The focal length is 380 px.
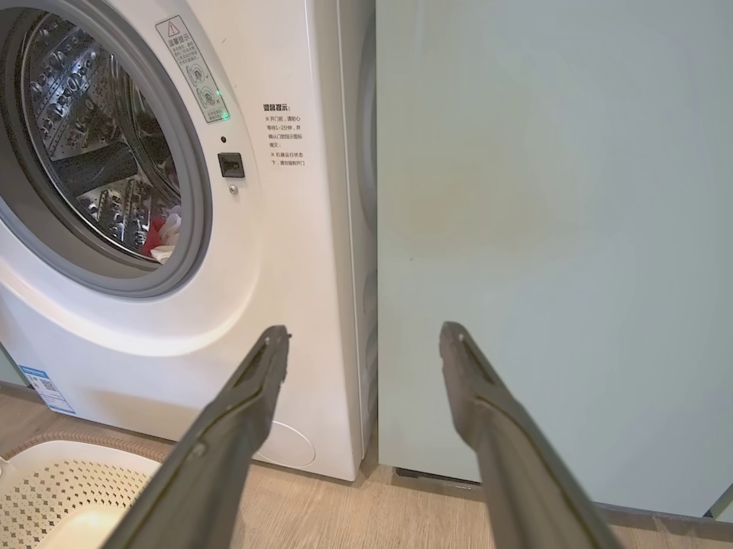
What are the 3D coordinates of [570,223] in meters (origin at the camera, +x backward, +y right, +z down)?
(-0.293, 0.161, -0.040)

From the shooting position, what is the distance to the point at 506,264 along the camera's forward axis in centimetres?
32.1

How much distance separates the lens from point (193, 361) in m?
0.481

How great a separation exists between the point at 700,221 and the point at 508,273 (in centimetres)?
14.3

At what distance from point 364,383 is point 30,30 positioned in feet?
1.828

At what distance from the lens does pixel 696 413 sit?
36.3cm

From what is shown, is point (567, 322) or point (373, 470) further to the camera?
point (373, 470)

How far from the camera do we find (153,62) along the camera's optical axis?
0.306 m

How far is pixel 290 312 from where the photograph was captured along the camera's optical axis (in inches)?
15.49

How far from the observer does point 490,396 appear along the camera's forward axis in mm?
73

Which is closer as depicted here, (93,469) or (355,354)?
(355,354)

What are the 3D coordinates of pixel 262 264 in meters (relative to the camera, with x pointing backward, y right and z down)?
(-0.373, -0.105, -0.009)

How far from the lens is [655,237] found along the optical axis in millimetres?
286

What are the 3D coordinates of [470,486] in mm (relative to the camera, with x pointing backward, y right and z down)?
(-554, 157, 321)

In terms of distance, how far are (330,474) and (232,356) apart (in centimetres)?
24.6

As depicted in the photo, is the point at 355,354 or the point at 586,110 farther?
the point at 355,354

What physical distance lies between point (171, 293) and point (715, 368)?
58.1 cm

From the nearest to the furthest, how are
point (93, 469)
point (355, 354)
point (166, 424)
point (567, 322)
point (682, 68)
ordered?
point (682, 68) < point (567, 322) < point (355, 354) < point (93, 469) < point (166, 424)

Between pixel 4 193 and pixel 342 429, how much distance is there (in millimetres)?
521

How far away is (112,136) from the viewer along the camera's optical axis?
25.75 inches

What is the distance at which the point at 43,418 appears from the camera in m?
0.705

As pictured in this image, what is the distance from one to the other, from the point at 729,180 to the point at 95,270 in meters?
0.658

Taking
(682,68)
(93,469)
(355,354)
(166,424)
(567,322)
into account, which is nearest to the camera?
(682,68)
